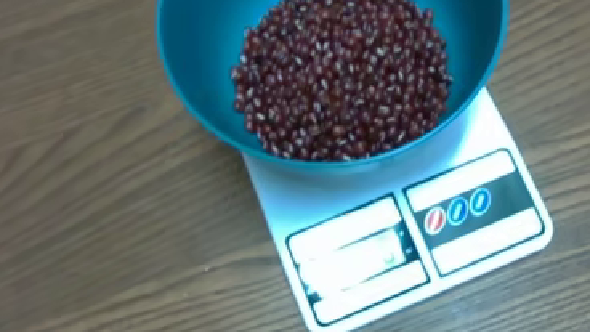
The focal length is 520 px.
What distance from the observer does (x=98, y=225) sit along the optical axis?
0.348m

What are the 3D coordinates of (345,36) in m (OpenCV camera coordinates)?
(0.030, -0.073, 0.300)

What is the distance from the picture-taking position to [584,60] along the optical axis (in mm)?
327

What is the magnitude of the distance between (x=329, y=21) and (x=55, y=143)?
202mm

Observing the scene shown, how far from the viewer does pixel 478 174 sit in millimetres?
293

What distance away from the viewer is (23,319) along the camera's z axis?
1.099 ft

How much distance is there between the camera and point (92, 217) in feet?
1.150

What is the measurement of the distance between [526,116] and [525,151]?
2.5 centimetres

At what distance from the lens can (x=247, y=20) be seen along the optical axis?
32.3 cm

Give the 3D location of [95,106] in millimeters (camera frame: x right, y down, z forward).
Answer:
(-133, -39, 378)

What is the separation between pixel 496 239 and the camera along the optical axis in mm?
283

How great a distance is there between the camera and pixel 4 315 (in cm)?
33.8

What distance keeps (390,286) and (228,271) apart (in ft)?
0.327

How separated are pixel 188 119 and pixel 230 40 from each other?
71 mm

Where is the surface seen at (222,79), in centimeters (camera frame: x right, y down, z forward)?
(-3.9, -4.8, 30.5)

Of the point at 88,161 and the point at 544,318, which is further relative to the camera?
the point at 88,161

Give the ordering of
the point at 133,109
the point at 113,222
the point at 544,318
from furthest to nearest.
the point at 133,109 → the point at 113,222 → the point at 544,318

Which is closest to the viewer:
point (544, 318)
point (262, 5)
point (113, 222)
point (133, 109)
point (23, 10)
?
point (544, 318)

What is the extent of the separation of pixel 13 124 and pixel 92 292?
0.442 ft

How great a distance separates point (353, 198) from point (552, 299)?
130mm

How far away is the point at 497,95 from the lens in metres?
0.329

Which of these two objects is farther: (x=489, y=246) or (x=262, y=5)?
(x=262, y=5)

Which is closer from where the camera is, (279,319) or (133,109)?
(279,319)
